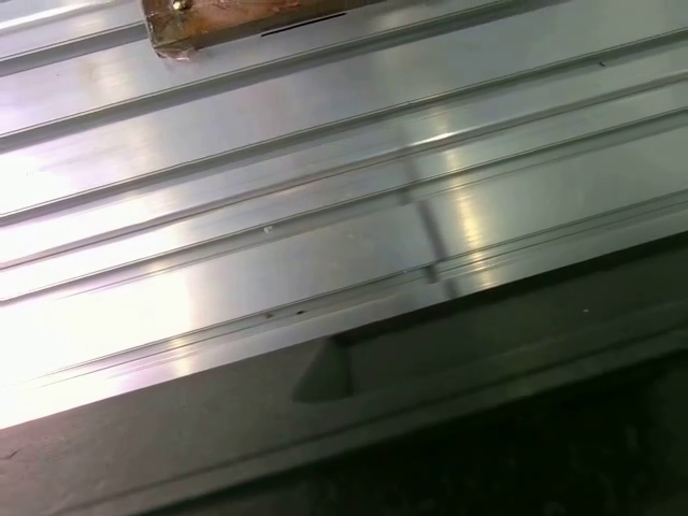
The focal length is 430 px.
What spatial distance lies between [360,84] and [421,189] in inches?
2.45

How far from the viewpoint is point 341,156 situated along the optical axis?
0.706 ft

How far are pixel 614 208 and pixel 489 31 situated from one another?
0.369ft

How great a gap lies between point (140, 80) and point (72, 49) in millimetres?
40

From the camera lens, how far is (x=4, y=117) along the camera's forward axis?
212 millimetres

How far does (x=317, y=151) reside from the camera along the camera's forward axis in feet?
0.705

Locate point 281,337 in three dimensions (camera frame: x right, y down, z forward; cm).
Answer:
(-3.2, 3.7, 21.3)

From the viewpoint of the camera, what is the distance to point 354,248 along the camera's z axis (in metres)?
0.216

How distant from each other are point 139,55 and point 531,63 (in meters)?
0.202

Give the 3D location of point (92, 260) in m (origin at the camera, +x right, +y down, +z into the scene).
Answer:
(-0.126, -0.001, 0.211)

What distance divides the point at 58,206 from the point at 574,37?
0.279 m

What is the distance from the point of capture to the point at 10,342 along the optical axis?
0.211m

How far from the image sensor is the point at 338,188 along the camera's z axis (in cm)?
21.5

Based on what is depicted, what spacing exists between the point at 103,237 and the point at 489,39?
0.222m

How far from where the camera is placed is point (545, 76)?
0.220 m

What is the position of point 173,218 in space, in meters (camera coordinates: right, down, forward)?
(-0.086, -0.022, 0.213)

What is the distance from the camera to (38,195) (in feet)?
0.689

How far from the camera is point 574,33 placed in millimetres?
220
